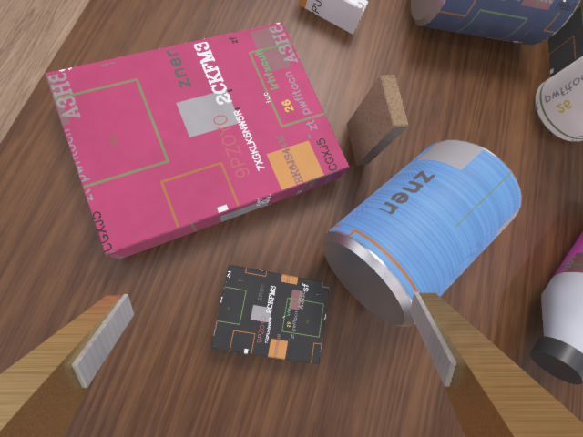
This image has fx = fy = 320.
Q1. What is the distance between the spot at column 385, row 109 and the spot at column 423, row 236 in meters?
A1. 0.085 meters.

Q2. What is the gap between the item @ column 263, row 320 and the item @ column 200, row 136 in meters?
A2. 0.031 meters.

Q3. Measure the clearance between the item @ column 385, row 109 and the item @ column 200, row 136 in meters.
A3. 0.019 meters.

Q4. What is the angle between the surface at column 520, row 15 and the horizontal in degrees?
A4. 72°.

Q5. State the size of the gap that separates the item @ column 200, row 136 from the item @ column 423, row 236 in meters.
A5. 0.025 meters.

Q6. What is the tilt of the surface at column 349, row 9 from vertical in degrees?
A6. 1°.

